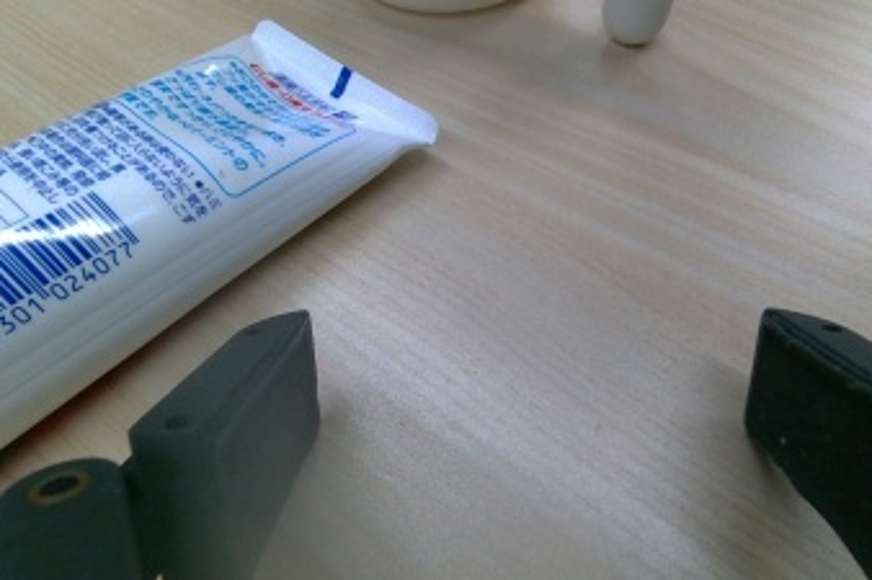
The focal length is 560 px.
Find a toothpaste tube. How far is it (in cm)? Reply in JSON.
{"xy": [122, 210], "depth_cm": 9.4}
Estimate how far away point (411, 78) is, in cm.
15.0
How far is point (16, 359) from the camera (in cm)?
8.5
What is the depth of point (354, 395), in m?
0.11
